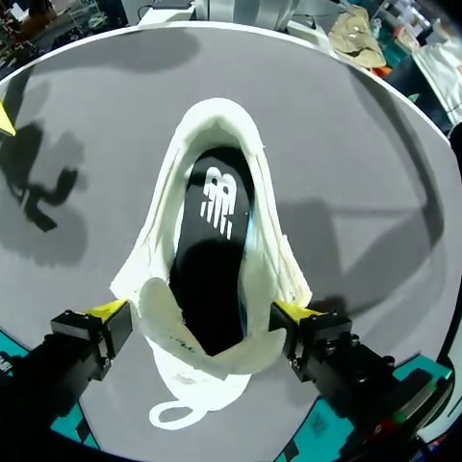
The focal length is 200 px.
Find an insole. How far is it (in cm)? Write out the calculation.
Location: (204, 271)
Edge pixels: (178, 248), (243, 252)
Apparent span = sqrt((243 - 178)^2 + (252 - 248)^2) = 65 px
Physical span ≈ 5.6 cm
Depth = focal length * physical span / apparent span = 200 * 5.6 / 65 = 17.2 cm
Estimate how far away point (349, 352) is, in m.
0.049
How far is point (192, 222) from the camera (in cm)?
17.5
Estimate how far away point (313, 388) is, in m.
0.210
